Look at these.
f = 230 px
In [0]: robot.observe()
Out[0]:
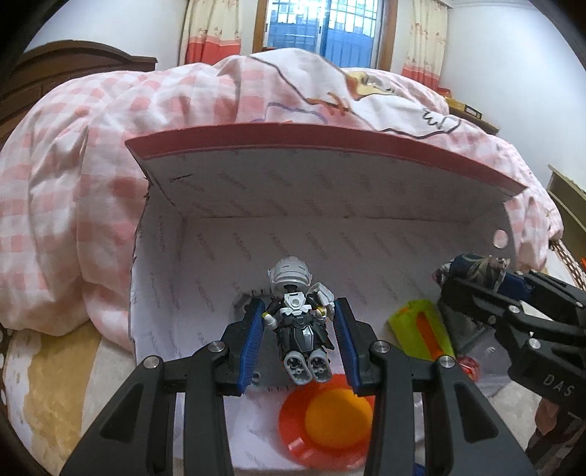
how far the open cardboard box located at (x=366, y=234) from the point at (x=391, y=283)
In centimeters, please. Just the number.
4.3
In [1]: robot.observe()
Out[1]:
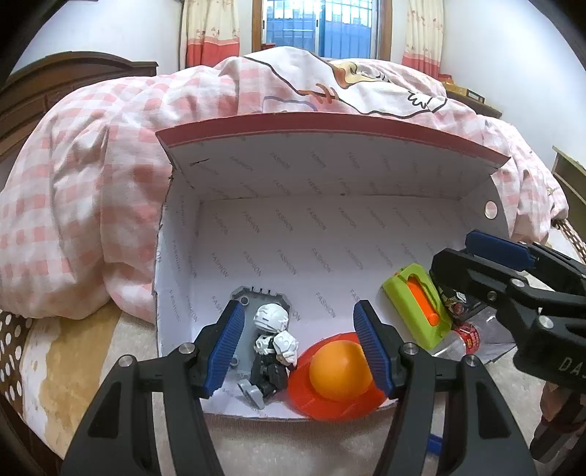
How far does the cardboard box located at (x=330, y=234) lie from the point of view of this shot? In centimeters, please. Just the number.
18.3
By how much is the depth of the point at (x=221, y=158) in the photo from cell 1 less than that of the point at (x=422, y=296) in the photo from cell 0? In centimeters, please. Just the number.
2.4
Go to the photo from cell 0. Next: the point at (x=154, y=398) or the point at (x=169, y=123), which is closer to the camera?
point at (x=154, y=398)
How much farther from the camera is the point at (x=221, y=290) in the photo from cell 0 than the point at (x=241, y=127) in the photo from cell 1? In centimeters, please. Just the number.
3.4
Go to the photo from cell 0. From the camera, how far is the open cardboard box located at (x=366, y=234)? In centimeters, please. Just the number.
17.4
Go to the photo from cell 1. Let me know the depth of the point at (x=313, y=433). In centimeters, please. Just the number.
11.9
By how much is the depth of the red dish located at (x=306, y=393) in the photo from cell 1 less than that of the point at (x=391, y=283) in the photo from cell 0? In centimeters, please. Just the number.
5.3
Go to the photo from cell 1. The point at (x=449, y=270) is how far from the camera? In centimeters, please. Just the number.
9.6
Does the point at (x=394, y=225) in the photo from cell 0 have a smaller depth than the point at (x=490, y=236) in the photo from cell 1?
no
